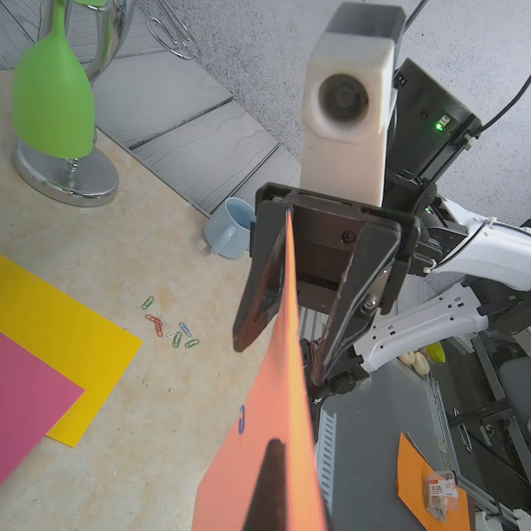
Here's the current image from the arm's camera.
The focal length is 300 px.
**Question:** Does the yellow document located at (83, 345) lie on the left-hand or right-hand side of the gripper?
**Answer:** The yellow document located at (83, 345) is positioned to the gripper's left.

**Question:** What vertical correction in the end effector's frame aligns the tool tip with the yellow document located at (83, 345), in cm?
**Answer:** The up/down offset of the yellow document located at (83, 345) from the tool axis, in the end effector's frame, is 15.2 cm down.

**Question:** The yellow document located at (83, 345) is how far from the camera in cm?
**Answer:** The range from the camera to the yellow document located at (83, 345) is 37.8 cm.

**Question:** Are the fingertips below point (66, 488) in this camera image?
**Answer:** No.

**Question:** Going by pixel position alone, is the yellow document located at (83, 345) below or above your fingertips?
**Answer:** The yellow document located at (83, 345) appears above the fingertips in the image.

